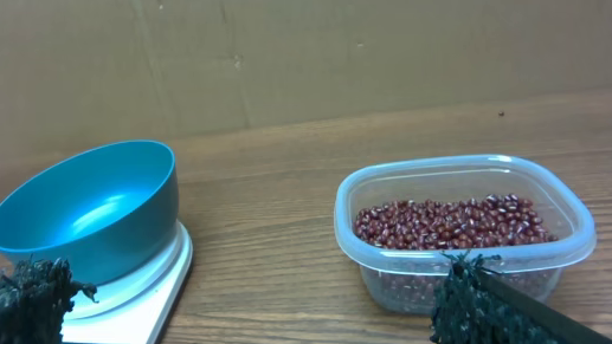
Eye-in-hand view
Q: On which side should I place a label so it sits over the blue bowl seen at column 90, row 214, right or left?
Options: left | right
A: left
Q: Say the blue bowl seen at column 90, row 214 is blown rightward. Does it drift toward the middle or the edge of the image?
Options: the edge | the middle
A: the middle
Q: Which edge of the photo, right or left, is the white scale seen at column 111, row 326 nearer to?
Options: right | left
A: left
